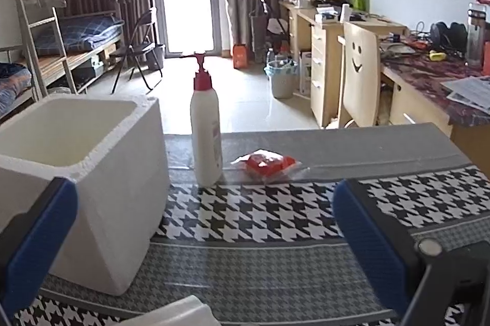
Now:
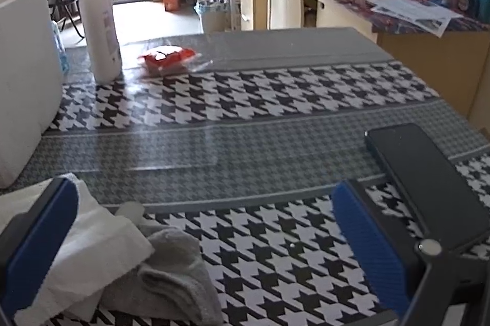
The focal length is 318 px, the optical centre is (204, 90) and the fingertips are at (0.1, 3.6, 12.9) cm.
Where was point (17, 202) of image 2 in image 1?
out of view
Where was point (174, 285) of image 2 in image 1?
out of view
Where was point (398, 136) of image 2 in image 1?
[471, 255]
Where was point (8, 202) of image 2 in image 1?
out of view
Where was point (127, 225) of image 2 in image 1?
out of view
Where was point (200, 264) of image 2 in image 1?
out of view
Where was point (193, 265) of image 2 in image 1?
out of view
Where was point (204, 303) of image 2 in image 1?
out of view
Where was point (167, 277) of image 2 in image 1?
out of view
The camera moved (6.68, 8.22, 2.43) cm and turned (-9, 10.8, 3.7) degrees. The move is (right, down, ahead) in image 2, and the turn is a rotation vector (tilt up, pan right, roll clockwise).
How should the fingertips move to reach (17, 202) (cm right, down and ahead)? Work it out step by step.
In image 1: out of view, so can't triangulate
Depth by eye ~ 19.9 cm
Right of the camera ~ -14.1 cm
Down from the camera ~ 8.5 cm
From the fingertips = (right, down, depth) - fingertips = (-14.1, 8.5, 19.9) - (0.1, 3.6, 12.9) = (-14.2, 4.9, 7.0) cm
Would the fingertips close on that exact spot? no
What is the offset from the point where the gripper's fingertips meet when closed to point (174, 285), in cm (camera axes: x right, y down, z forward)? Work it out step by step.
In image 1: out of view, so can't triangulate
Depth by eye ~ 17.1 cm
Right of the camera ~ -1.9 cm
Down from the camera ~ 12.2 cm
From the fingertips = (right, down, depth) - fingertips = (-1.9, 12.2, 17.1) - (0.1, 3.6, 12.9) = (-2.0, 8.6, 4.2) cm
Would the fingertips close on that exact spot? no
